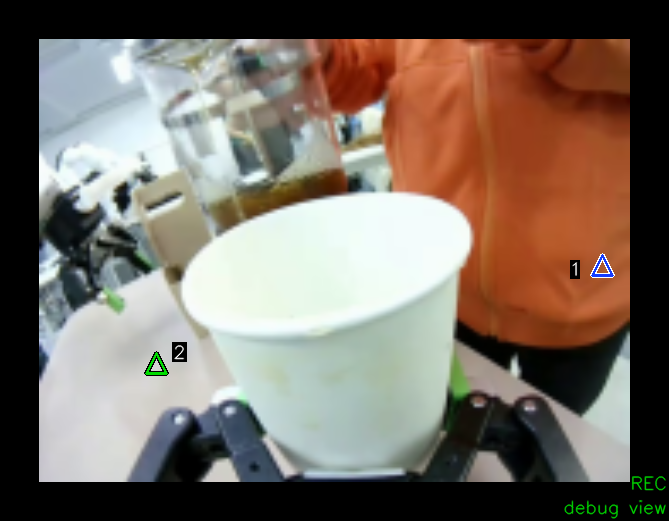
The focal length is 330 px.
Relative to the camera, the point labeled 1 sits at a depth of 22.8 cm.
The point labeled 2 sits 41.4 cm from the camera.
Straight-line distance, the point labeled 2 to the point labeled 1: 53.7 cm.
